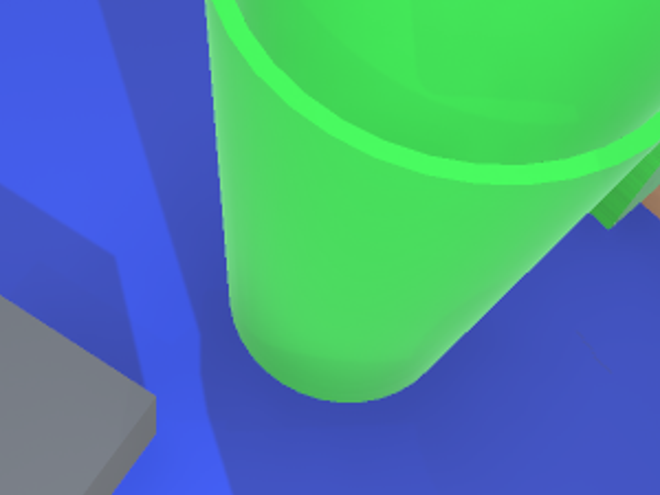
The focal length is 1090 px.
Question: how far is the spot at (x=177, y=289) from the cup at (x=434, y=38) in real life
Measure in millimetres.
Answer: About 83 millimetres.

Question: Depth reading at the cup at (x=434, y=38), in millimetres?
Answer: About 217 millimetres.

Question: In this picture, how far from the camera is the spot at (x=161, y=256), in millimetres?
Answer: About 255 millimetres.

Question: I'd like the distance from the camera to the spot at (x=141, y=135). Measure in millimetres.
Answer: About 269 millimetres.

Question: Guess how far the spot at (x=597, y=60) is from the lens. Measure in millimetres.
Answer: About 189 millimetres.

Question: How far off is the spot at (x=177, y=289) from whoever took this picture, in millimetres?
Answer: About 251 millimetres.

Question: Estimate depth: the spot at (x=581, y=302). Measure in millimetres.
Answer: About 266 millimetres.

